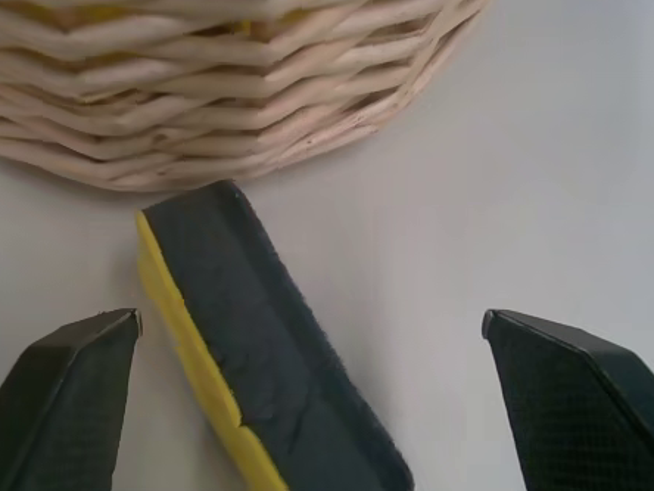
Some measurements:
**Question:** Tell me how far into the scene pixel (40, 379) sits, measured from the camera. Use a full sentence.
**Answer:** From where the picture was taken, pixel (40, 379) is about 6.5cm away.

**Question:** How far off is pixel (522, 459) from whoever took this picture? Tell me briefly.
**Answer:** The picture puts pixel (522, 459) at a depth of 9.2cm.

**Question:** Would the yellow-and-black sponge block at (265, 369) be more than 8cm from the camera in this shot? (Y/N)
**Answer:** Y

